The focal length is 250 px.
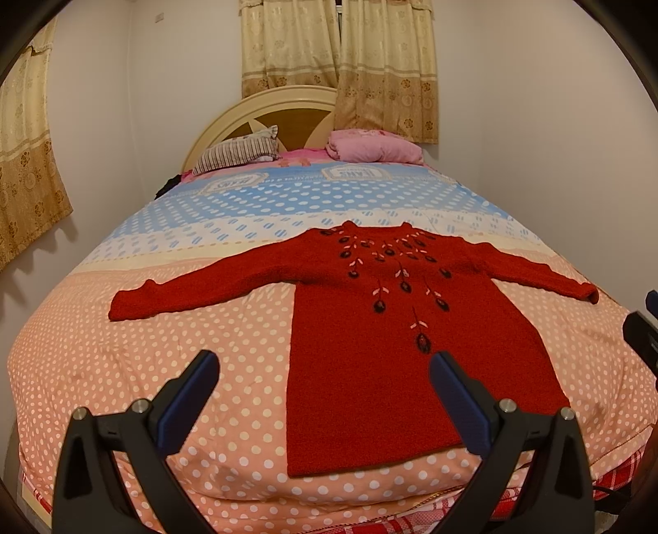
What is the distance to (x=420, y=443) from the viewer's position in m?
0.19

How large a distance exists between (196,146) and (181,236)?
59.04 inches

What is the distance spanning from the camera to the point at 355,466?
0.18 meters

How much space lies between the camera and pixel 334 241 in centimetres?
51.4

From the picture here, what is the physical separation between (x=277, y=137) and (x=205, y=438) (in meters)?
1.88

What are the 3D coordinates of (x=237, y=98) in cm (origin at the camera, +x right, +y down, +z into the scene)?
(-62.9, -137.2, 144.7)

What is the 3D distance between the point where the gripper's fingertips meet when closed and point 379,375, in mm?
162

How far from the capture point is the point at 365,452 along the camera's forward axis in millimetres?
192

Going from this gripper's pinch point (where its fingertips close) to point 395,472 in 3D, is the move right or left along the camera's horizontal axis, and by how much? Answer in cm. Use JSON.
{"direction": "right", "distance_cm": 7.0}

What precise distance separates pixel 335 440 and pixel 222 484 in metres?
0.12

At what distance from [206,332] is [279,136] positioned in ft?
5.64

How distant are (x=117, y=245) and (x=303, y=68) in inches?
66.48

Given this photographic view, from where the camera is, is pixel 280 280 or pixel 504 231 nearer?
pixel 280 280

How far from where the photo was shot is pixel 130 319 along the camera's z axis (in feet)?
1.15

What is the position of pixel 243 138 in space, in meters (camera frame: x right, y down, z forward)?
(-0.533, -0.976, 1.463)

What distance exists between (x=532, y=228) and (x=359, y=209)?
1.43m

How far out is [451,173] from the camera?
1789 mm

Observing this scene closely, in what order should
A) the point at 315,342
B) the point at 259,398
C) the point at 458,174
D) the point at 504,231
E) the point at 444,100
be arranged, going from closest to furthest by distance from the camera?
the point at 259,398 → the point at 315,342 → the point at 504,231 → the point at 444,100 → the point at 458,174

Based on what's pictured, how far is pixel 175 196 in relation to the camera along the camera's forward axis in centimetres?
100.0

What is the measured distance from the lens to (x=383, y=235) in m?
0.54

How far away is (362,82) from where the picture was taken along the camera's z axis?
134.1 cm

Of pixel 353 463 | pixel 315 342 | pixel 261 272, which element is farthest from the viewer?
pixel 261 272

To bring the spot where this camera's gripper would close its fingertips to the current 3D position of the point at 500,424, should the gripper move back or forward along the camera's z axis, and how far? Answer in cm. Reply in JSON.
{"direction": "back", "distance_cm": 7.6}

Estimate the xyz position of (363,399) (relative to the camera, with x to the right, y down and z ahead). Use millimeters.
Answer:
(44, 125, 239)

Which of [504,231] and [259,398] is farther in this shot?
[504,231]

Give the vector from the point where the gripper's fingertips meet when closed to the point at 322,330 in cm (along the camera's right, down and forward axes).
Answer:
(0.1, 2.9, 19.1)
